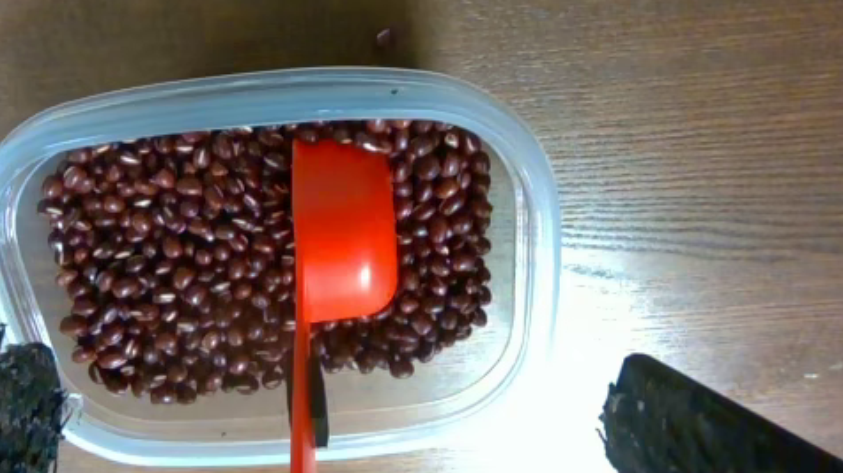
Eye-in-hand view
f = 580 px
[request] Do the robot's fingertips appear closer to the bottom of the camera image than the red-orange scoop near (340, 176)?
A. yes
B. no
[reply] A
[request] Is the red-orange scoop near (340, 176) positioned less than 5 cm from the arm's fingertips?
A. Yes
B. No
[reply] B
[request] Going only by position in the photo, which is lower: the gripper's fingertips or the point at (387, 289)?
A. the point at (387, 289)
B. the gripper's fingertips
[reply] B
